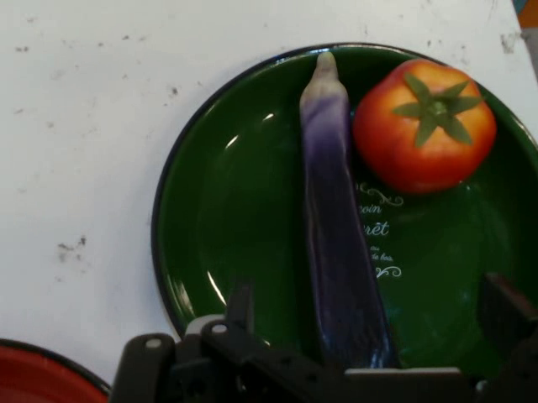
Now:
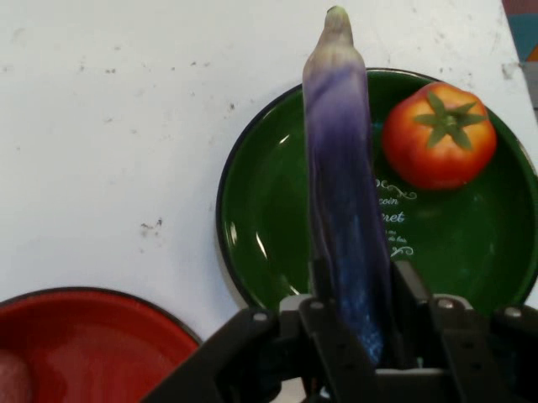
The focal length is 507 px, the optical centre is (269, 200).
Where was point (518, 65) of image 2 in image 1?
[520, 35]
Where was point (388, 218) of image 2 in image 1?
[370, 231]
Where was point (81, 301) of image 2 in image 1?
out of view
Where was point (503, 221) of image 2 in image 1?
[510, 229]
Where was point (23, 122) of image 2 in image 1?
out of view
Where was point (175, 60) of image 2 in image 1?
[102, 33]
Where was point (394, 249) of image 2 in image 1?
[378, 270]
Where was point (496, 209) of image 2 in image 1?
[500, 215]
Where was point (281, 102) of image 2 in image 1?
[233, 86]
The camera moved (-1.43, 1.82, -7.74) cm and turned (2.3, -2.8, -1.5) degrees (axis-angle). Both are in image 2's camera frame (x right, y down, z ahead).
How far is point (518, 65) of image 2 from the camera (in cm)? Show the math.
In image 1: (520, 35)
Lens distortion: small
With the camera's turn undone = (520, 35) rotated by (-2.3, 2.8, 1.5) degrees = (552, 60)
Parallax in x = 552 - 518 = 34 px
Pixels from centre = 552 - 269 = 283 px
Depth = (focal length * move right - pixels from centre * move ahead) / parallax = (507 * (-1.43) - 283 * (-7.74)) / 34 = (-725.01 - (-2190.42)) / 34 = 1465.41 / 34 = 43.1 cm
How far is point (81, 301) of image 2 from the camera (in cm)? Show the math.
In image 1: out of view, so can't triangulate
Estimated depth ≈ 34.4 cm
